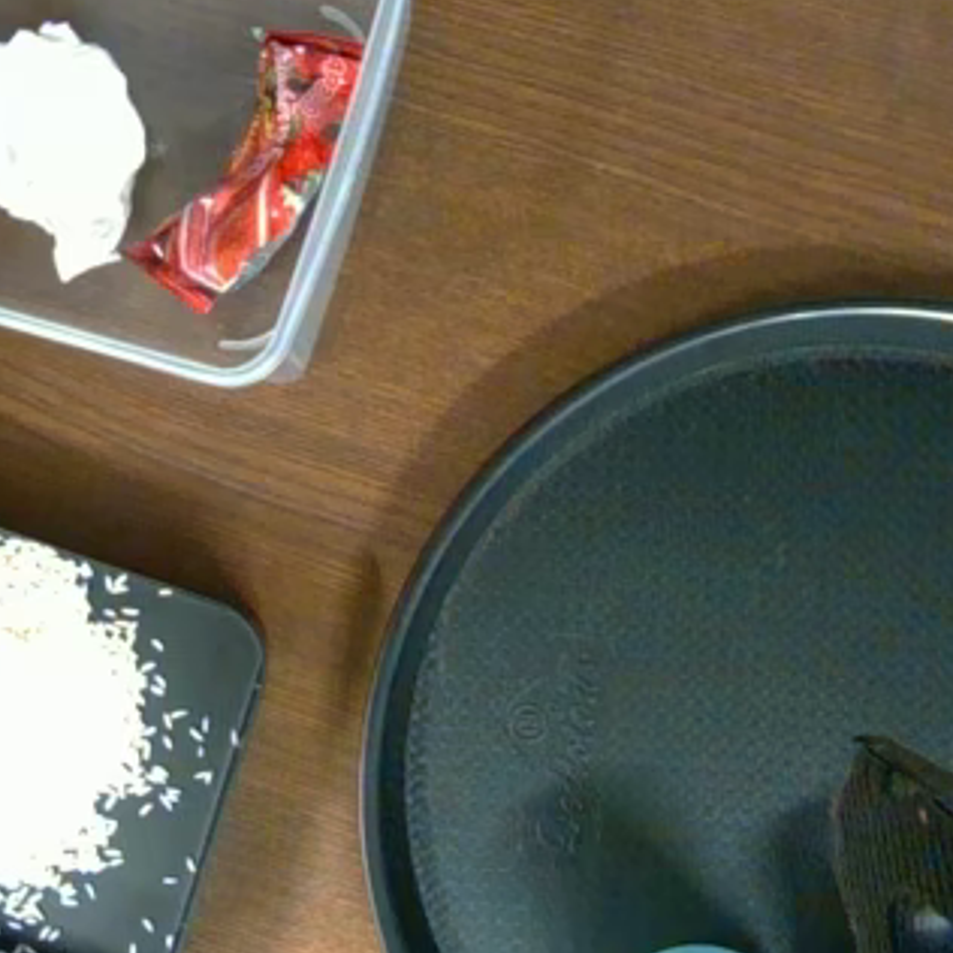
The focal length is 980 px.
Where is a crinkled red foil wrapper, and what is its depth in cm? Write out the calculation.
Position in the image: (218, 239)
Opposite edges: (174, 292), (340, 40)
Size in pixels = sqrt((340 - 174)^2 + (292 - 40)^2) = 302 px
Actual size: about 11.4 cm
Depth = focal length * actual size / size in pixels = 980 * 11.4 / 302 = 37.0 cm
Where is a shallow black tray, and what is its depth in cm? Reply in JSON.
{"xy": [861, 520], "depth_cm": 36.3}
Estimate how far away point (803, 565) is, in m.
0.365
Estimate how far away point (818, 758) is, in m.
0.361
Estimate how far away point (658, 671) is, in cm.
36.9
